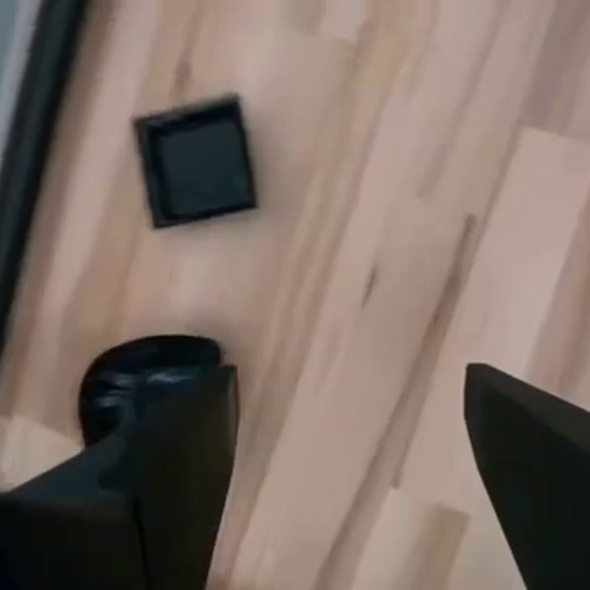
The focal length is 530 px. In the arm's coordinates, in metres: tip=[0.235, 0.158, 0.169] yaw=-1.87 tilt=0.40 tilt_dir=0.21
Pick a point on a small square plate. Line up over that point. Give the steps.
Small square plate: at (192, 136)
Spot straight below the gripper: (395, 335)
Offset right in the picture ≈ -0.109 m
Offset up in the picture ≈ 0.110 m
Picture right, in the arm's axes = (cos(yaw), sin(yaw)) = (cos(-1.87), sin(-1.87)) = (-0.295, -0.956)
Picture up, in the arm's axes = (-sin(yaw), cos(yaw)) = (0.956, -0.295)
Move = offset right × picture right + offset up × picture up = -0.109 × (-0.295, -0.956) + 0.110 × (0.956, -0.295) = (0.137, 0.072) m
Target = tip + move = (0.235, 0.158) + (0.137, 0.072) = (0.372, 0.230) m
Length of the move = √(0.137² + 0.072²) = 0.155 m
Lined up already (within 0.02 m)? 0.155 ≥ 0.02, so no
